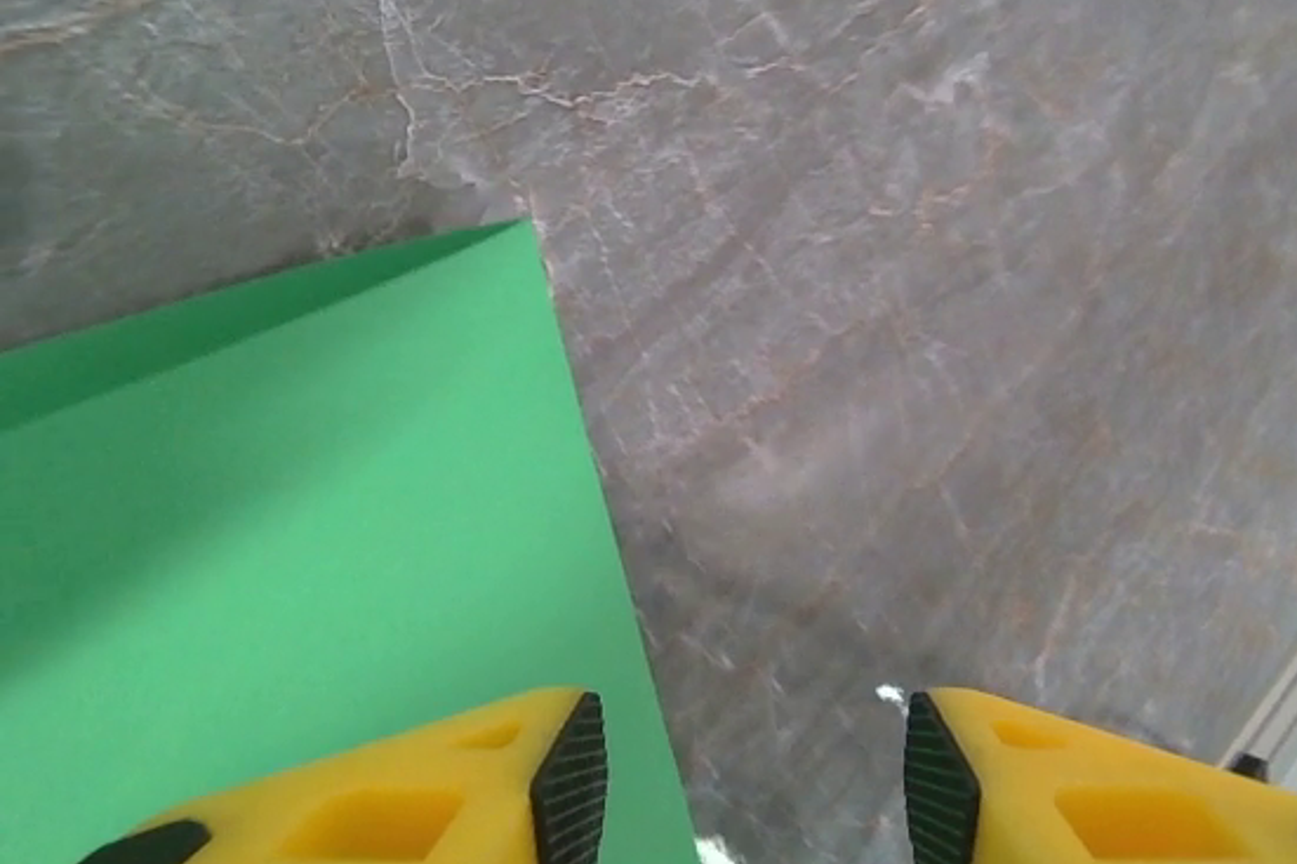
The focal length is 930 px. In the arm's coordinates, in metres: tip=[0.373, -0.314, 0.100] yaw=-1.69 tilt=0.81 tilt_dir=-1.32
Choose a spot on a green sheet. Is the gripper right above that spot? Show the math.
Green sheet: pixel (307, 528)
Spot straight below the gripper: (403, 532)
Gap right in the picture ≈ -0.024 m
Gap up in the picture ≈ 0.013 m
Picture right, in the arm's axes = (cos(yaw), sin(yaw)) = (cos(-1.69), sin(-1.69)) = (-0.119, -0.993)
Picture up, in the arm's axes = (-sin(yaw), cos(yaw)) = (0.993, -0.119)
Move = gap right × picture right + gap up × picture up = -0.024 × (-0.119, -0.993) + 0.013 × (0.993, -0.119) = (0.016, 0.022) m
New position = tip + move = (0.373, -0.314) + (0.016, 0.022) = (0.389, -0.292) m
Distance to move = √(0.016² + 0.022²) = 0.027 m
Lined up (within 0.02 m)? 0.027 ≥ 0.02, so no
